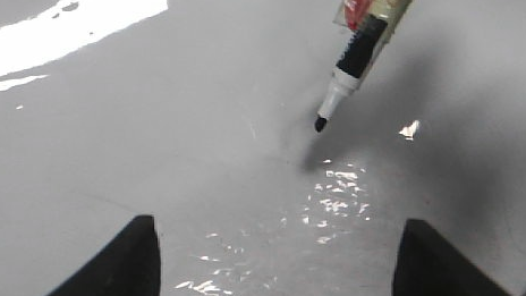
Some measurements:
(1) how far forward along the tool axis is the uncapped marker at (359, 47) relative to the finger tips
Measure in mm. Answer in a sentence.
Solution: For the fingertips to be even with the uncapped marker at (359, 47), the arm must advance 137 mm.
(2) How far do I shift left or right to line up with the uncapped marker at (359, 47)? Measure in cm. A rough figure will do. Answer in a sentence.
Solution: I need to move sideways to line up with the uncapped marker at (359, 47), and the move is 4 cm right.
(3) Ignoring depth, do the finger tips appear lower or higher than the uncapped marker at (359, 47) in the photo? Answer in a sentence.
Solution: In the photo, the finger tips appear lower than the uncapped marker at (359, 47).
